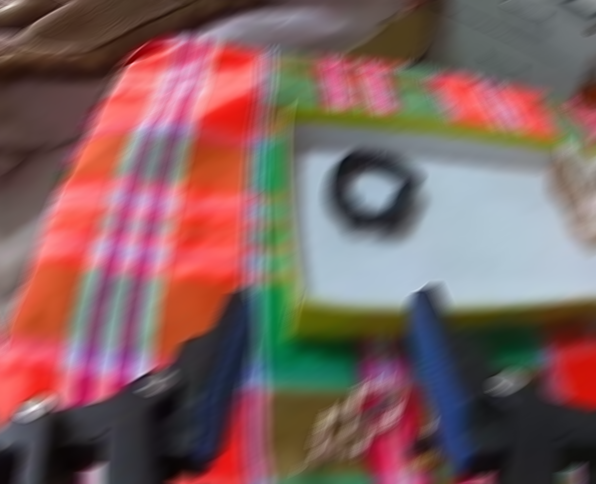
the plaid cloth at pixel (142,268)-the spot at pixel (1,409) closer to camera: the spot at pixel (1,409)
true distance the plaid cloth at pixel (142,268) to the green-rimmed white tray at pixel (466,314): 16.3 cm
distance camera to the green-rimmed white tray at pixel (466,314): 19.1 cm
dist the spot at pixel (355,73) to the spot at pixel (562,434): 36.0 cm
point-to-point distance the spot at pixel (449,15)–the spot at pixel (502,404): 97.8 cm
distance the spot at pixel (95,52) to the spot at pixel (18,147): 12.4 cm
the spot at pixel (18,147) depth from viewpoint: 34.7 cm
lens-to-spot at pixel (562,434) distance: 6.3 cm
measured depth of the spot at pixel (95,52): 37.3 cm
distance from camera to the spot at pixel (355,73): 36.8 cm
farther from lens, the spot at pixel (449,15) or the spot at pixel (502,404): the spot at pixel (449,15)
